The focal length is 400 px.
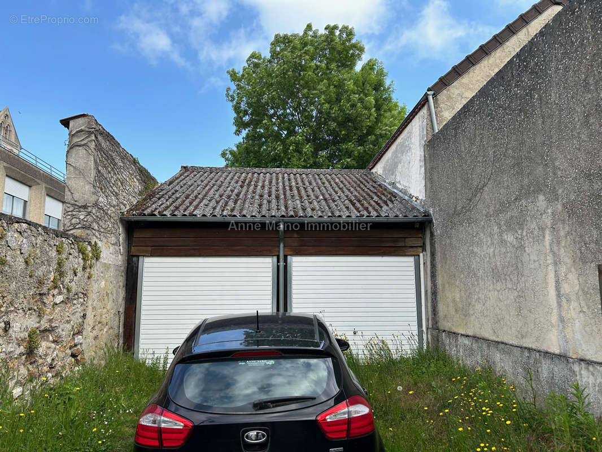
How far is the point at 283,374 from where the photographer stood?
8.95 ft

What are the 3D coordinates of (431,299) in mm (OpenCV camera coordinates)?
(2794, 1563, 8516)

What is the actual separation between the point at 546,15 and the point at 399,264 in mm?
7055

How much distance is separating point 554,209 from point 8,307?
6660mm

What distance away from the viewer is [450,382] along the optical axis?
6.19m

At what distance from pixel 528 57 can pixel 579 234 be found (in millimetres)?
2605

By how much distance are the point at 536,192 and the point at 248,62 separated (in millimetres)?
21759

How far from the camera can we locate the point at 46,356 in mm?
5523

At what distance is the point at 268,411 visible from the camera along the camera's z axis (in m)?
2.55

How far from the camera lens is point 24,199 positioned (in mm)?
25375

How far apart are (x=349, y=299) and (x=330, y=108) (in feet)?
47.6

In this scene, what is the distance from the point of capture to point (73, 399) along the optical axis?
5207 millimetres

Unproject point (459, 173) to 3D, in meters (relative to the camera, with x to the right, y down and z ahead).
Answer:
(2.88, -0.95, 7.23)

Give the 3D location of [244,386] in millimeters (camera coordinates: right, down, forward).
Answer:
(-380, 1076, 2670)

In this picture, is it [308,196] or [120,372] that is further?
[308,196]

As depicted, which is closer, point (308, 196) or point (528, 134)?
point (528, 134)

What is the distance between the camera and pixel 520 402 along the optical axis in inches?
191

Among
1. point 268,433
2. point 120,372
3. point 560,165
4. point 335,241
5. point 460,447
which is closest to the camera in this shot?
point 268,433

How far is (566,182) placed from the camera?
183 inches

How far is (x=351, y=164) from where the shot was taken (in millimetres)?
20109

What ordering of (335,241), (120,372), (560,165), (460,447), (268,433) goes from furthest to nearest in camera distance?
1. (335,241)
2. (120,372)
3. (560,165)
4. (460,447)
5. (268,433)

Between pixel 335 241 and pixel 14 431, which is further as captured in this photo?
pixel 335 241

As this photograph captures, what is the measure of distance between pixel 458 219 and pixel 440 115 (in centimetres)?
286
